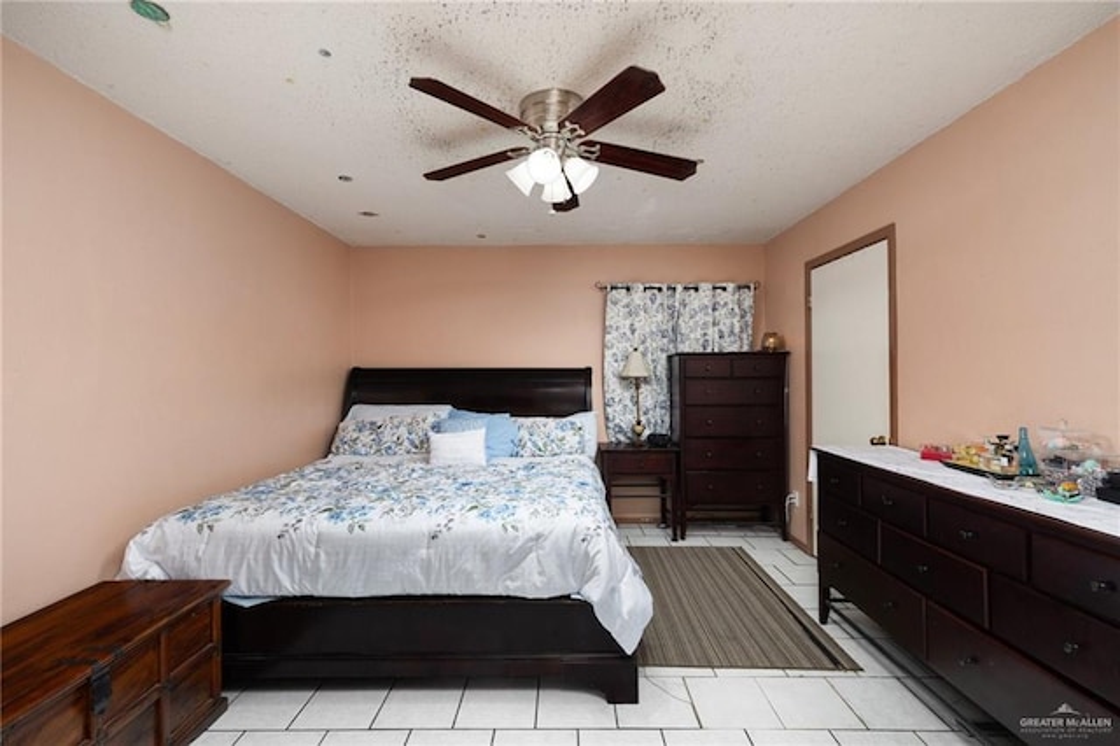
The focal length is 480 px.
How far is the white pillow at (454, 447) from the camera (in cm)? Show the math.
Endpoints: (429, 449), (485, 447)
Physical size ≈ 38.2 cm
Size in the image = √((485 - 429)² + (449 - 447)²) = 56 px
Depth = focal length × physical size / size in the image = 480 × 38.2 / 56 = 327.4 cm
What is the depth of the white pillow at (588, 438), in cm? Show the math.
Endpoints: (573, 414), (593, 460)
Physical size ≈ 40.2 cm
Size in the image = √((593 - 573)² + (460 - 414)²) = 50 px
Depth = focal length × physical size / size in the image = 480 × 40.2 / 50 = 385.9 cm
